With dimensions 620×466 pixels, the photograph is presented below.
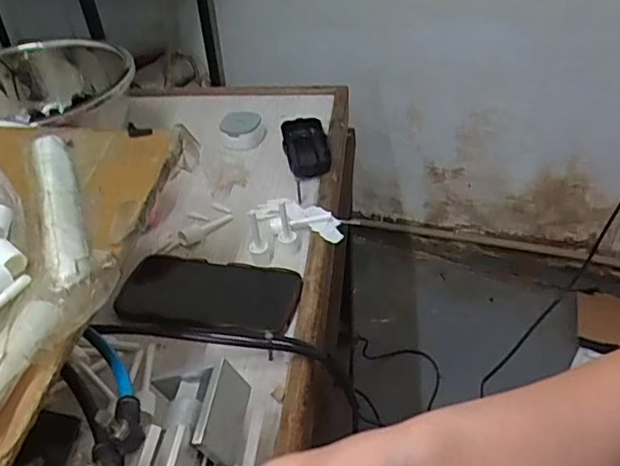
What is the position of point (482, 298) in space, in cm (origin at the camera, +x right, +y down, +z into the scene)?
(45.8, 17.4, 153.7)

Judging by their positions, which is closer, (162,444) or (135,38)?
(162,444)

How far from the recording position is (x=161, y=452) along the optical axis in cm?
32.9

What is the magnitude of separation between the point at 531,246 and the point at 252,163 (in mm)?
1069

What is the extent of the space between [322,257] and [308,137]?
239 mm

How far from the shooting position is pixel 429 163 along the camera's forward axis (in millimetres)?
1570

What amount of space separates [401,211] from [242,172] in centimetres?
105.8

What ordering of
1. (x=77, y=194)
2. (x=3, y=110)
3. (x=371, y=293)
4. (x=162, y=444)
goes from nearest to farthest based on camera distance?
(x=162, y=444) < (x=77, y=194) < (x=3, y=110) < (x=371, y=293)

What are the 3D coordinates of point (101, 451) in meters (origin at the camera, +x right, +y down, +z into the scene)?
(-0.117, 0.122, 0.323)

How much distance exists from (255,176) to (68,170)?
29.7cm

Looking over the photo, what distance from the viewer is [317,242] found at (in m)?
0.60

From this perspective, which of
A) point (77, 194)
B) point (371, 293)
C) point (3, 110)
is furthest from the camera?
point (371, 293)

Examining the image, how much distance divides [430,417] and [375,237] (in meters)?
1.51

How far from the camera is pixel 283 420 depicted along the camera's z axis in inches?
17.39

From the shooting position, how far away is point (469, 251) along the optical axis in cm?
165.2

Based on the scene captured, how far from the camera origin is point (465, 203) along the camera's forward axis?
1591 mm

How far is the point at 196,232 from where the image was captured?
617 millimetres

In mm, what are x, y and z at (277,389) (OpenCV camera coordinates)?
(-27, 127, 467)

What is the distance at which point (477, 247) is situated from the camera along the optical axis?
1.64m

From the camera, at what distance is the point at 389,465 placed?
26.9 cm

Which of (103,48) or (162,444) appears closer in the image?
(162,444)

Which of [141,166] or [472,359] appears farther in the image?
[472,359]
